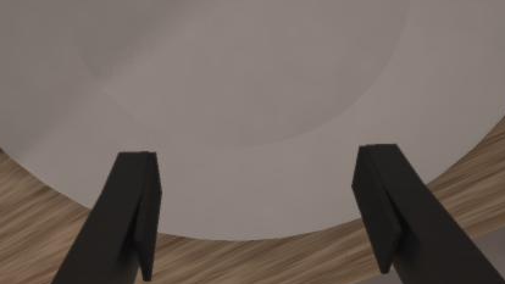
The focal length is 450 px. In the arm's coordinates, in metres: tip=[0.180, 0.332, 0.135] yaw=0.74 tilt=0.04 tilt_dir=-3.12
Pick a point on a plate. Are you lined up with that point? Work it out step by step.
Plate: at (228, 21)
Where the gripper would land: (247, 46)
Gap right in the picture ≈ -0.009 m
Gap up in the picture ≈ 0.012 m
Picture right, in the arm's axes = (cos(yaw), sin(yaw)) = (cos(0.74), sin(0.74)) = (0.738, 0.674)
Picture up, in the arm's axes = (-sin(yaw), cos(yaw)) = (-0.674, 0.738)
Move = gap right × picture right + gap up × picture up = -0.009 × (0.738, 0.674) + 0.012 × (-0.674, 0.738) = (-0.015, 0.003) m
Target = tip + move = (0.180, 0.332) + (-0.015, 0.003) = (0.165, 0.335) m
Length of the move = √((-0.015)² + 0.003²) = 0.015 m
Lined up (within 0.02 m)? 0.015 < 0.02, so yes
